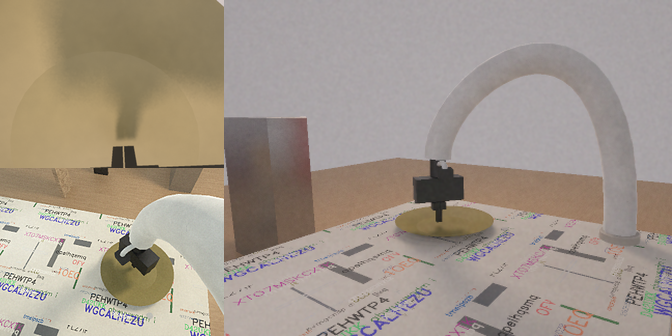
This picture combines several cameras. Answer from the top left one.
- the point at (185, 117) to the plate located at (115, 84) dist (meters): 0.063
- measured depth of the point at (185, 117) (meters): 0.143
- depth of the plate located at (115, 84) (meters): 0.143
- the point at (131, 39) distance to camera (meters): 0.137
- the point at (15, 100) range from camera (meters): 0.147
